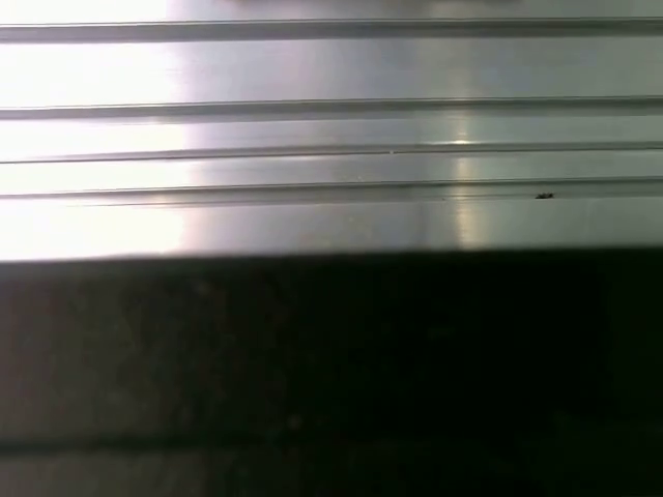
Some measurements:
> Let me know the depth of point (585, 21). I need it in cm.
19.9 centimetres
> point (437, 19) further than 10 centimetres from cam
(Y/N)
Y
> Please tell me the depth of point (567, 46) as seen from the camera. I need it in cm.
19.9 centimetres
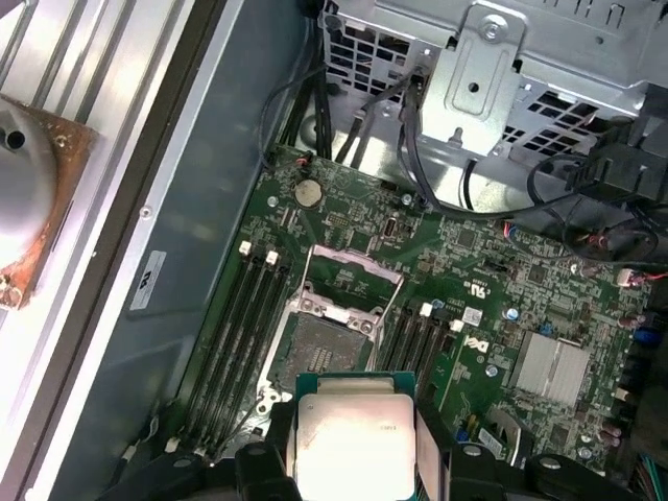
> Let me know the depth of point (557, 42). I need it in cm.
23.5 centimetres
> point (110, 420) further than 40 centimetres from cam
(Y/N)
N
> Please tell me the depth of point (522, 146) as seen from the camera. I need it in cm.
32.0 centimetres
